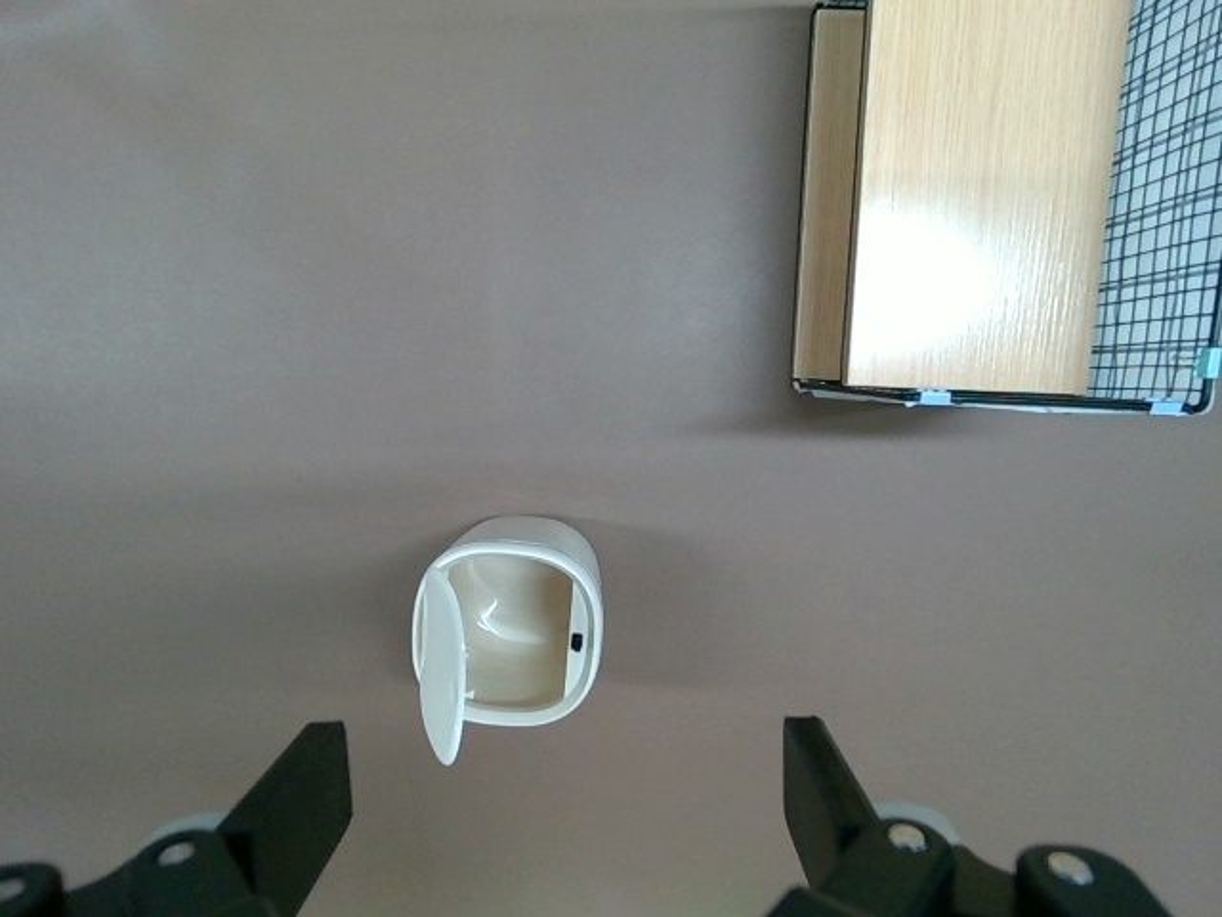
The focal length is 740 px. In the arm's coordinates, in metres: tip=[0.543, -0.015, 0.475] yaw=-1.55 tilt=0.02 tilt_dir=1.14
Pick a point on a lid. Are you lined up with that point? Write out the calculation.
Lid: pixel (442, 660)
Going straight down, the gripper lands at: (621, 454)
Offset right in the image: about -0.126 m
Offset up in the image: about -0.125 m
Image right, in the arm's axes = (cos(yaw), sin(yaw)) = (cos(-1.55), sin(-1.55)) = (0.021, -1.000)
Image up, in the arm's axes = (-sin(yaw), cos(yaw)) = (1.000, 0.021)
Move = offset right * image right + offset up * image up = -0.126 * (0.021, -1.000) + (-0.125) * (1.000, 0.021) = (-0.128, 0.123) m
New position = tip + move = (0.543, -0.015) + (-0.128, 0.123) = (0.415, 0.108) m
Length of the move = sqrt((-0.128)^2 + 0.123^2) = 0.178 m
Lined up (within 0.02 m)? 0.178 >= 0.02, so no
